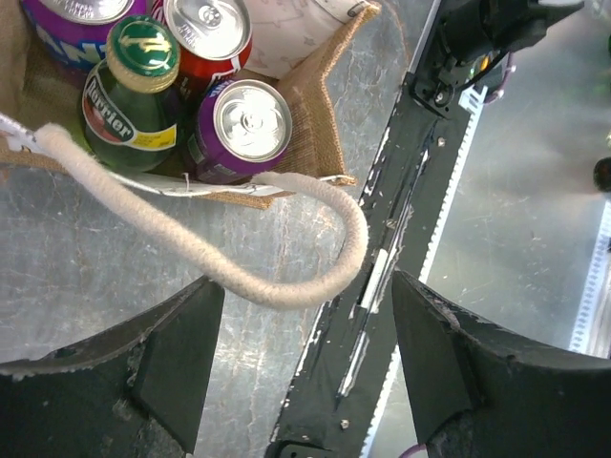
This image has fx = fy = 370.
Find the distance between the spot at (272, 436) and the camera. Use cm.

37.5 cm.

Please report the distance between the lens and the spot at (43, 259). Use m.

0.287 m.

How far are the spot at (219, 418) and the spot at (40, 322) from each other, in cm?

17.5 cm.

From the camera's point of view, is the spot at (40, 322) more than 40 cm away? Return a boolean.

False

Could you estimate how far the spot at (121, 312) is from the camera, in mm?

313 mm.

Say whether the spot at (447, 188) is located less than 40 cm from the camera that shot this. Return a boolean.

False

